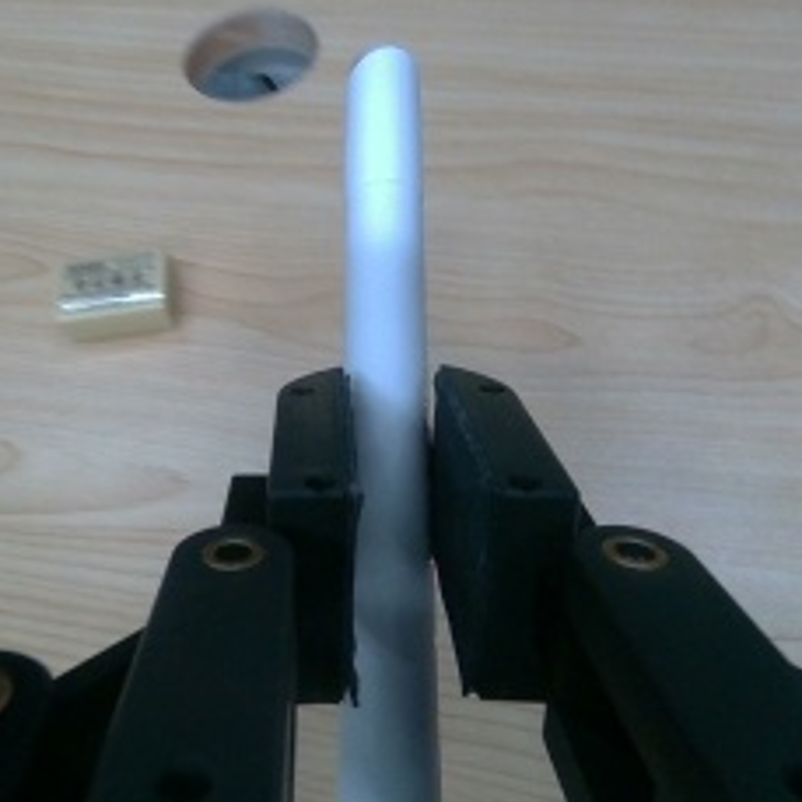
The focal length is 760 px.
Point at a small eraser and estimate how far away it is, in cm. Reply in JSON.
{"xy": [117, 288], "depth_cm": 21.9}
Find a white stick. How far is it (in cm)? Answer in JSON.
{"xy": [390, 726], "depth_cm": 8.4}
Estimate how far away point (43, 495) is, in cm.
20.5
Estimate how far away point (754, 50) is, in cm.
24.5
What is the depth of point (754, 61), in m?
0.243
